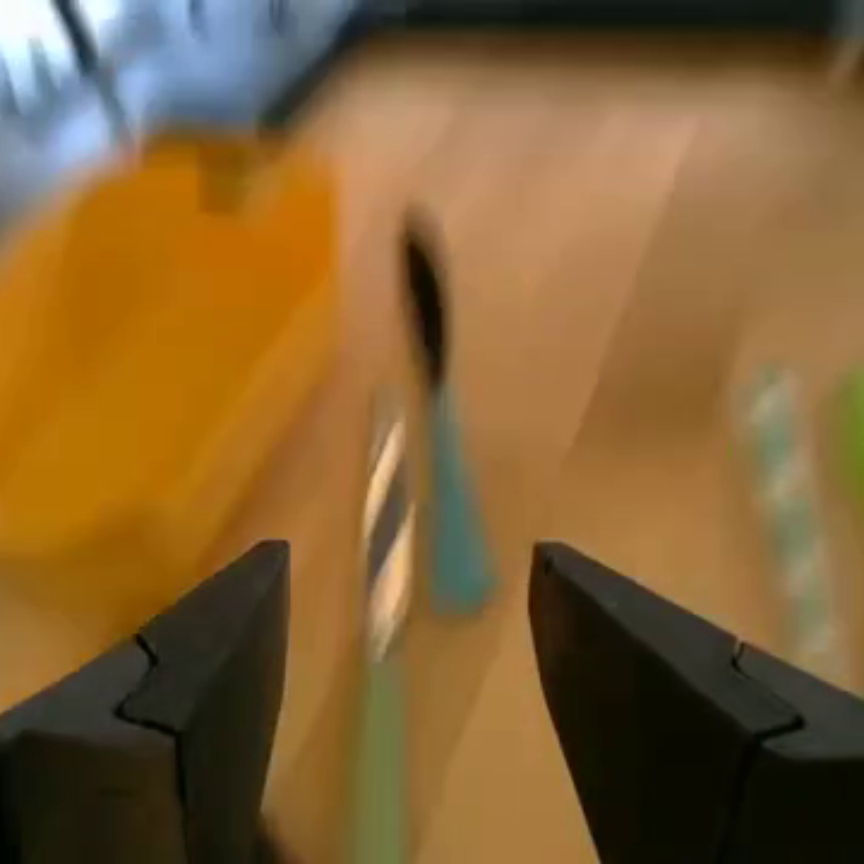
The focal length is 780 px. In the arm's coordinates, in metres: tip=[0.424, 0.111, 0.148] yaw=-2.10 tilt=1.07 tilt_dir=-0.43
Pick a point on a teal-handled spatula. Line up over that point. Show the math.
Teal-handled spatula: at (447, 519)
Spot straight below the gripper: (468, 853)
Offset right in the picture ≈ 0.004 m
Offset up in the picture ≈ 0.117 m
Picture right, in the arm's axes = (cos(yaw), sin(yaw)) = (cos(-2.10), sin(-2.10)) = (-0.505, -0.863)
Picture up, in the arm's axes = (-sin(yaw), cos(yaw)) = (0.863, -0.505)
Move = offset right × picture right + offset up × picture up = 0.004 × (-0.505, -0.863) + 0.117 × (0.863, -0.505) = (0.099, -0.063) m
Goal = tip + move = (0.424, 0.111) + (0.099, -0.063) = (0.523, 0.048) m
Distance to move = √(0.099² + (-0.063)²) = 0.117 m
Already lined up (within 0.02 m)? 0.117 ≥ 0.02, so no
